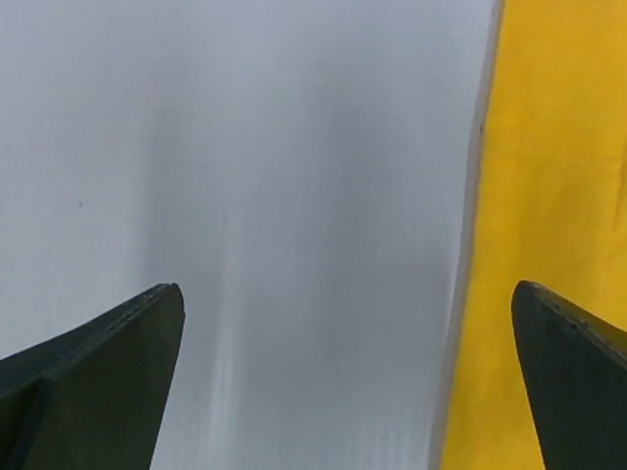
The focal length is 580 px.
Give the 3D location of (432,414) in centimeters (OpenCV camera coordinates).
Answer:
(3.8, 5.8, 18.3)

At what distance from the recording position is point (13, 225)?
204mm

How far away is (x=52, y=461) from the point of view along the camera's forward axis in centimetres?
8.8

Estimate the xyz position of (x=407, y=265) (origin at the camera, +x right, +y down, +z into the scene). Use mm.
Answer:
(31, 10, 186)

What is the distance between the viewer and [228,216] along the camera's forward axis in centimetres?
19.5

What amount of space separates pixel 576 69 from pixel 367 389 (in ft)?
0.410

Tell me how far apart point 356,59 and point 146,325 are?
115 millimetres

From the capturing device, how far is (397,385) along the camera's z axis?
18.5cm

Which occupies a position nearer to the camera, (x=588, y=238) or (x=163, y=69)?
(x=588, y=238)

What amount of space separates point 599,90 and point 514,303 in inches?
3.24

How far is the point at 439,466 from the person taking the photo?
0.595 ft

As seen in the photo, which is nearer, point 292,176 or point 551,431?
point 551,431

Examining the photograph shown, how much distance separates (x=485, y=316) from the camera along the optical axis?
0.181m

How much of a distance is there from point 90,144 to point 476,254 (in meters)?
0.137

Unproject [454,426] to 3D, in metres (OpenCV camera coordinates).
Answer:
(0.045, 0.061, 0.181)

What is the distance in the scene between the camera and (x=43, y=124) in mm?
205

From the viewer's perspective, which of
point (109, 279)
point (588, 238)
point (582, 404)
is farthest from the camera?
point (109, 279)

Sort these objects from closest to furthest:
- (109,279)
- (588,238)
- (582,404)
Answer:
(582,404)
(588,238)
(109,279)

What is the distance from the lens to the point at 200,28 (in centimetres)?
20.0

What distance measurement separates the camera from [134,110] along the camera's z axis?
0.660ft

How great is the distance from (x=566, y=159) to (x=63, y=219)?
17.0 cm

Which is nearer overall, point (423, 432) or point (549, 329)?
point (549, 329)

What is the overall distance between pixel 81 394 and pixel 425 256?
11.8cm
